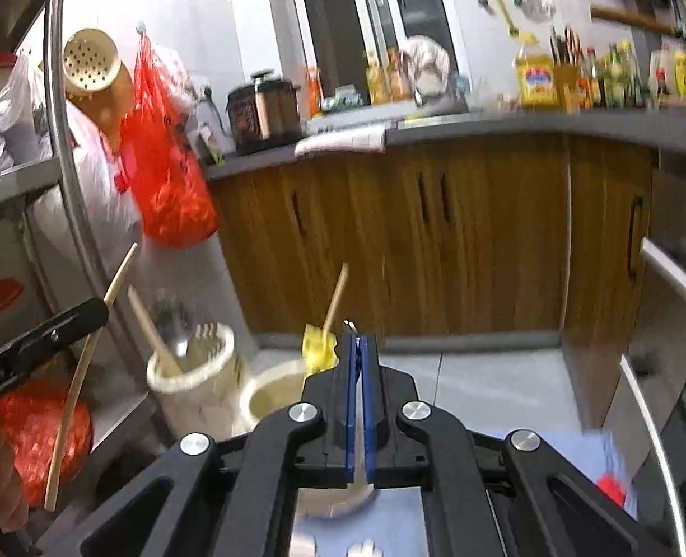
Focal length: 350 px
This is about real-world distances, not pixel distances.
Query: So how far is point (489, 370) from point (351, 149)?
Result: Looks like 0.833 m.
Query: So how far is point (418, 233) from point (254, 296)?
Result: Looks like 0.685 m.
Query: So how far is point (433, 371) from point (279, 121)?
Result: Looks like 1.041 m.
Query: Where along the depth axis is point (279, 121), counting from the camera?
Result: Close to 1.147 m.
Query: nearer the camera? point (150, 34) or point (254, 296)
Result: The nearer one is point (150, 34).
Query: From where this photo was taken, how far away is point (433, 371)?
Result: 1.133 m.
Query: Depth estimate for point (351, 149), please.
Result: Looks like 0.921 m.
